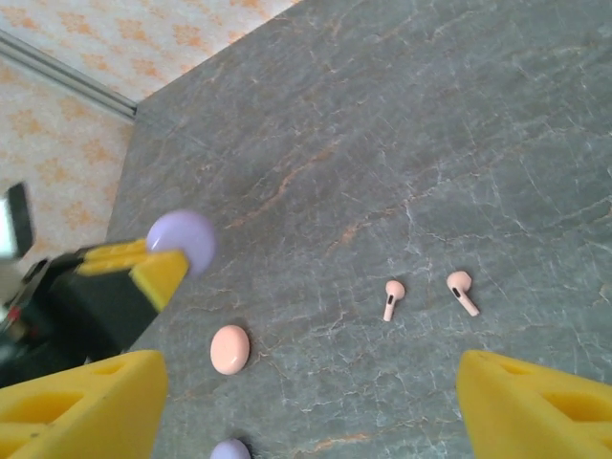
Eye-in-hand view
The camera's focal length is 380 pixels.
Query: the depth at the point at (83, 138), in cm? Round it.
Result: 77 cm
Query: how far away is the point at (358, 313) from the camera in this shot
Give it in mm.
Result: 321 mm
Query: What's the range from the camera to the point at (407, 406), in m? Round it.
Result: 0.27 m
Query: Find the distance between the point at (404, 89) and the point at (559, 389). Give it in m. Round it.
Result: 0.33 m
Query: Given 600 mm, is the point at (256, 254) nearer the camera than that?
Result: Yes
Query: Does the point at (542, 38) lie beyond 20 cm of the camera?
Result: Yes
